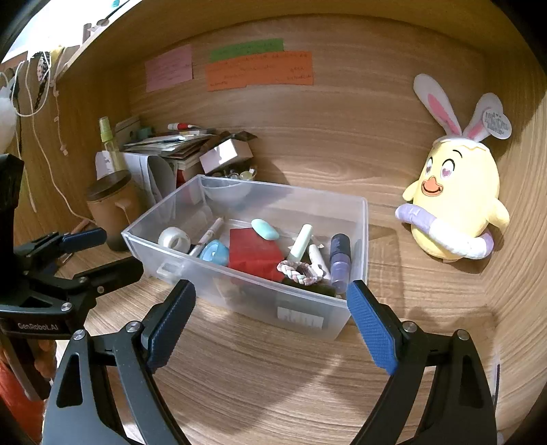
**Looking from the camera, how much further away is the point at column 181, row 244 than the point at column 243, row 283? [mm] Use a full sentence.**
The distance from the camera to the point at column 181, row 244 exceeds that to the point at column 243, row 283 by 87 mm.

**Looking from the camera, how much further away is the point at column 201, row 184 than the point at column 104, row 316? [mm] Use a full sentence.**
The distance from the camera to the point at column 201, row 184 exceeds that to the point at column 104, row 316 by 134 mm.

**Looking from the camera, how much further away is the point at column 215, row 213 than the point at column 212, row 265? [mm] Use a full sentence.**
The distance from the camera to the point at column 215, row 213 exceeds that to the point at column 212, row 265 by 187 mm.

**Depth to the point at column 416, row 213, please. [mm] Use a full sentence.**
The depth of the point at column 416, row 213 is 217 mm.

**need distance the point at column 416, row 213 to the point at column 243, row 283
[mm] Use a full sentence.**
The Euclidean distance from the point at column 416, row 213 to the point at column 243, row 283 measures 221 mm.

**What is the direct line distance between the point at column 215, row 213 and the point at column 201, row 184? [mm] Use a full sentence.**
The actual distance between the point at column 215, row 213 and the point at column 201, row 184 is close to 56 mm.

